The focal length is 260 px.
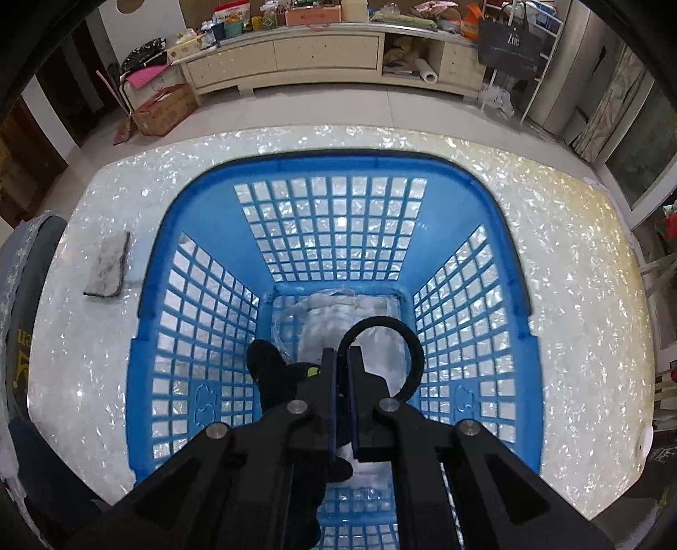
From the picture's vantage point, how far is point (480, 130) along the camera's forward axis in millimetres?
1018

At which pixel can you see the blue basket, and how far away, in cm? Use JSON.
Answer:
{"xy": [339, 159], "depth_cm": 12.8}

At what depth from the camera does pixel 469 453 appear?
0.177 feet

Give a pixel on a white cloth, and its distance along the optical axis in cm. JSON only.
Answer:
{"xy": [334, 313], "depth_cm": 21.5}

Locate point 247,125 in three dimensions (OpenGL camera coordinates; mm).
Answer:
(-450, 793, -1023)

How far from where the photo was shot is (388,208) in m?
0.16

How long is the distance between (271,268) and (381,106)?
1257mm

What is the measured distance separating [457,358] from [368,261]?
0.342 ft

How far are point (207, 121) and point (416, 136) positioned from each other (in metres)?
1.31

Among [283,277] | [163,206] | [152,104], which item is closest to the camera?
[283,277]

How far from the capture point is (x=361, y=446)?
6.5 cm

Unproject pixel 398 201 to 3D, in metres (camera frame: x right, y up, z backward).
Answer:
(0.037, 0.056, -0.156)

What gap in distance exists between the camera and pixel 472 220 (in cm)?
14.2

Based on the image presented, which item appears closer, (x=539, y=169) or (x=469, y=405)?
(x=469, y=405)

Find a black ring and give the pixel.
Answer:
(381, 320)

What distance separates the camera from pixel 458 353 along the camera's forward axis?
0.563ft

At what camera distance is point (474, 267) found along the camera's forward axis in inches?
6.15

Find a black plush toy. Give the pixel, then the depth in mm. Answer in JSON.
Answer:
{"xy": [271, 368], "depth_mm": 144}

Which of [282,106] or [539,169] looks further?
[282,106]

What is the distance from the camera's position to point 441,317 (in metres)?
0.19

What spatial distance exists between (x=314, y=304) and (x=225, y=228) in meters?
0.10
